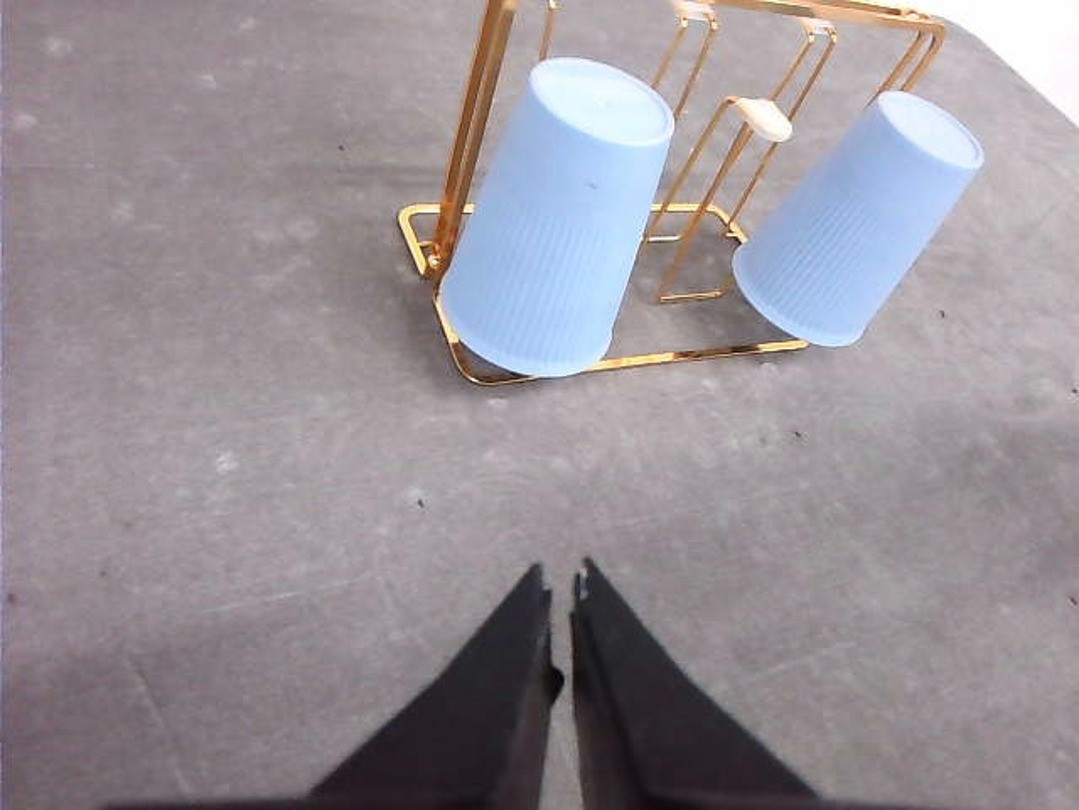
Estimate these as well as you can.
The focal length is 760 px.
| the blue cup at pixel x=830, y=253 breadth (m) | 0.07 |
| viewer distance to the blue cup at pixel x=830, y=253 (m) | 0.38 |
